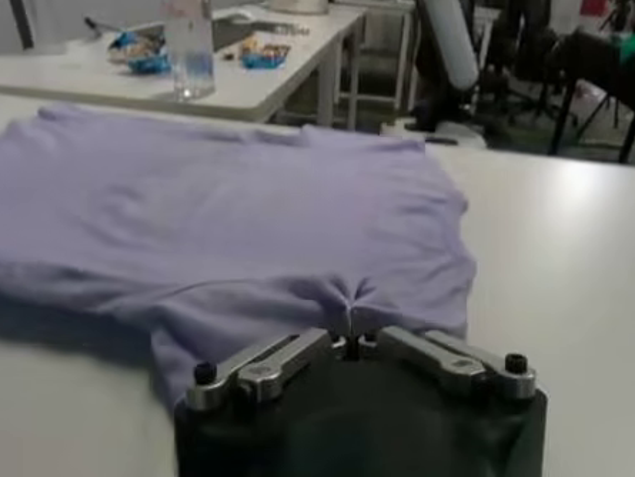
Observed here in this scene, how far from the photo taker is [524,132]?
345.4 centimetres

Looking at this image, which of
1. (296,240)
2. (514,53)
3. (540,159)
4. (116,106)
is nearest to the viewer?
(296,240)

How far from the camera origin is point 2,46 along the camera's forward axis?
1962 mm

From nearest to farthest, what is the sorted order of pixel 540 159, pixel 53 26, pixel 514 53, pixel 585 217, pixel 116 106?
1. pixel 585 217
2. pixel 540 159
3. pixel 116 106
4. pixel 53 26
5. pixel 514 53

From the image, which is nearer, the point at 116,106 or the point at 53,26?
the point at 116,106

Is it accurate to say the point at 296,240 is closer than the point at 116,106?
Yes

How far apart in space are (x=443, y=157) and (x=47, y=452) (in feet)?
1.736

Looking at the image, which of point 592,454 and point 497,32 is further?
point 497,32

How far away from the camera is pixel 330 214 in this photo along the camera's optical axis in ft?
1.501

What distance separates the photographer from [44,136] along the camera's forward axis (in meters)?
0.599

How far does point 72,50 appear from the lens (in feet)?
3.674

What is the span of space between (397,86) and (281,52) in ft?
9.651

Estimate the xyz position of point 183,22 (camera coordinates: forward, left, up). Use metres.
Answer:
(0.766, 0.208, 0.337)

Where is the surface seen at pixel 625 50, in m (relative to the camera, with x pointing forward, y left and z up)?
(2.122, -1.464, 0.893)

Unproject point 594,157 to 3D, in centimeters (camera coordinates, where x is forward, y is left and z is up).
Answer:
(301.6, -186.0, 54.2)

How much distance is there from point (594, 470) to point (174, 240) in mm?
338

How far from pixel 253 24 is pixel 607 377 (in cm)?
165.3

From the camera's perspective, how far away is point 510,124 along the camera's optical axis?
3576 mm

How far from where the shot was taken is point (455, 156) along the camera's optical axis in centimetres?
63.1

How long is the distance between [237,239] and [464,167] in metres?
0.330

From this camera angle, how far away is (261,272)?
1.200 feet

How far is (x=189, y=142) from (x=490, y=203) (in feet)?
1.243

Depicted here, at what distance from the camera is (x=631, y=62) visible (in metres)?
2.073
